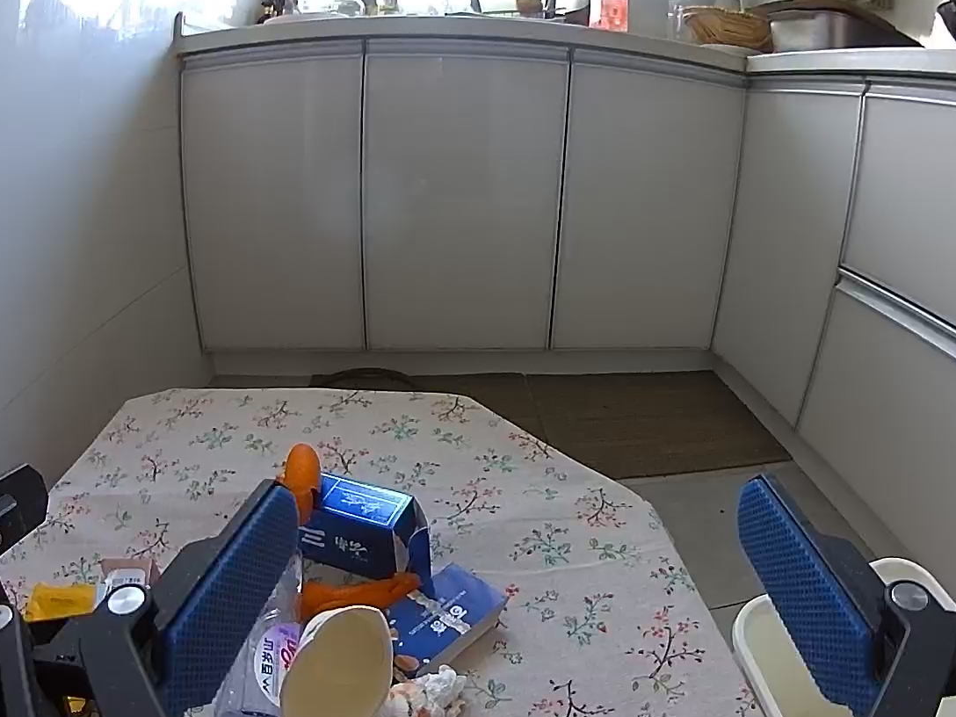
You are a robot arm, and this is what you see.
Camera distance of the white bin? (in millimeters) ~386 mm.
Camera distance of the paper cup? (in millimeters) ~221 mm.
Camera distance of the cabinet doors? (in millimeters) ~1050 mm.
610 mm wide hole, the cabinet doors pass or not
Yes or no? Yes.
